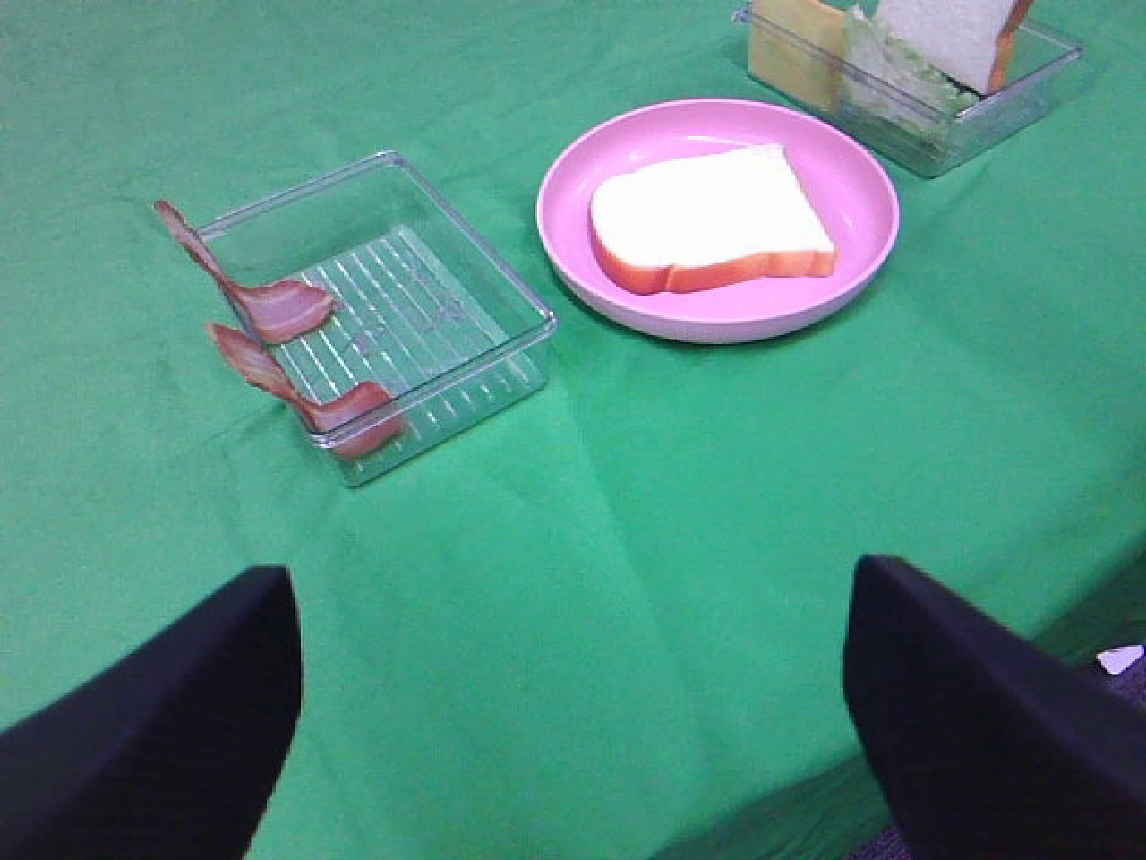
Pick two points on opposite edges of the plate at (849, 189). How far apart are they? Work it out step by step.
True span: about 20.6 cm
Edge pixels: (538, 221), (897, 221)
Span in the image = 897 - 538 = 359 px
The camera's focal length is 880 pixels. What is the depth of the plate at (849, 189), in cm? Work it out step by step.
Distance from the camera = focal length * true span / span in the image = 880 * 20.6 / 359 = 50.5 cm
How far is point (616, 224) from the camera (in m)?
0.525
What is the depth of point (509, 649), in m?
0.382
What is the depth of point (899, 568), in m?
0.112
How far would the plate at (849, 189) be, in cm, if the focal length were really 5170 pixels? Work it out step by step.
Distance from the camera = focal length * true span / span in the image = 5170 * 20.6 / 359 = 296.7 cm
